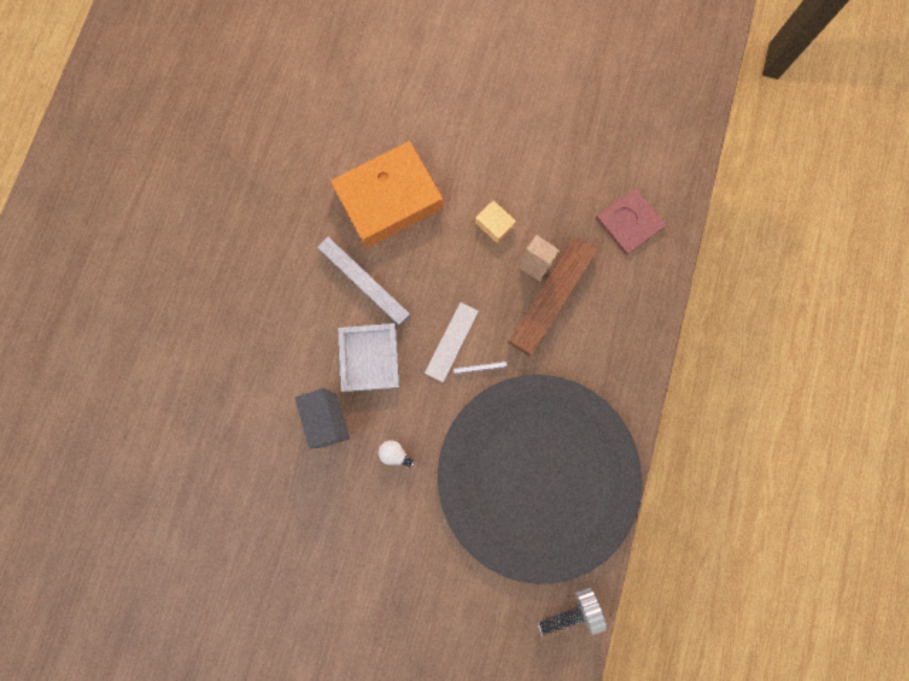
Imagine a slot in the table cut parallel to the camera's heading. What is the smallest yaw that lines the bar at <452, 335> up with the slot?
27°

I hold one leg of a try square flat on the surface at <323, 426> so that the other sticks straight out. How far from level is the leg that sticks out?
90°

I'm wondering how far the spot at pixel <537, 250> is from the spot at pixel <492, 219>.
99 mm

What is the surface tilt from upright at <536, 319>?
90°

